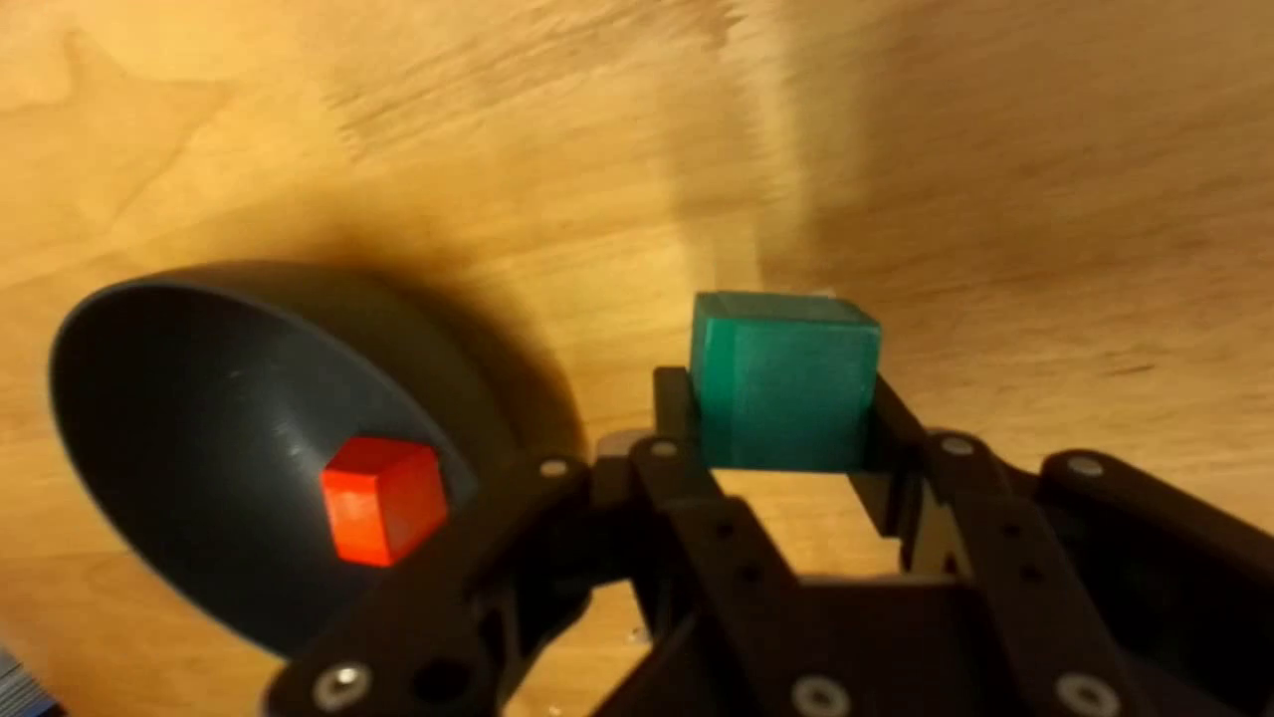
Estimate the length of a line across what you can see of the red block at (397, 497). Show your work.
Actual size ≈ 4.5 cm
Endpoints: (326, 510), (444, 489)
Size in pixels = √((444 − 326)² + (510 − 489)²) = 120 px
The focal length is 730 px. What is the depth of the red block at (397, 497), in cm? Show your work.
Distance from the camera = focal length × actual size ÷ size in pixels = 730 × 4.5 ÷ 120 = 27.4 cm
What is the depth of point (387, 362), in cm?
19.9
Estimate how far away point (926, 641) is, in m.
0.087
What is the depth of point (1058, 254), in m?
0.194
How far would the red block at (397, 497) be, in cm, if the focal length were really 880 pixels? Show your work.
Distance from the camera = focal length × actual size ÷ size in pixels = 880 × 4.5 ÷ 120 = 33.0 cm
